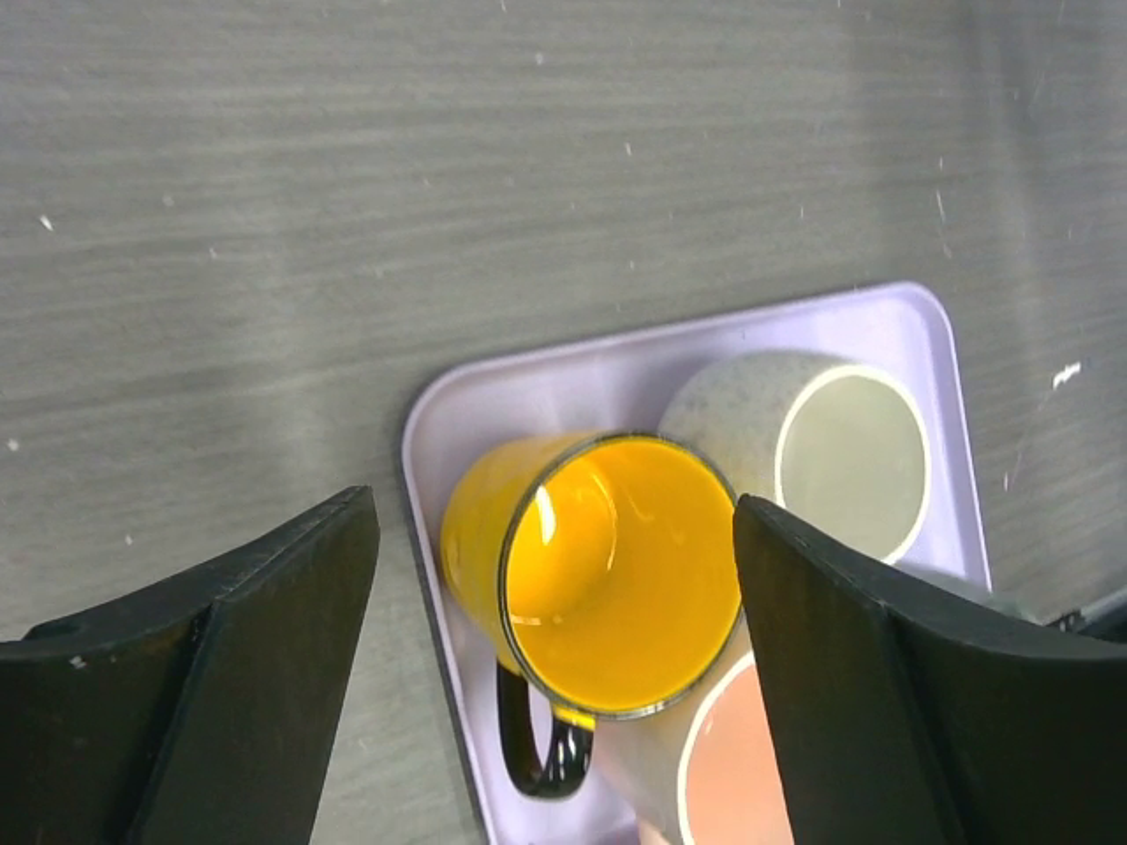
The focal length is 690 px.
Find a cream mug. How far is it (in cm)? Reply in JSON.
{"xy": [812, 432], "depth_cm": 29.1}
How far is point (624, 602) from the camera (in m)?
0.267
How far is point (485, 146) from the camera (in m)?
0.283
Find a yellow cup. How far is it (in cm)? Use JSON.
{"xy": [589, 555], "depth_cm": 28.3}
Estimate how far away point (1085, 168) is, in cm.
45.2
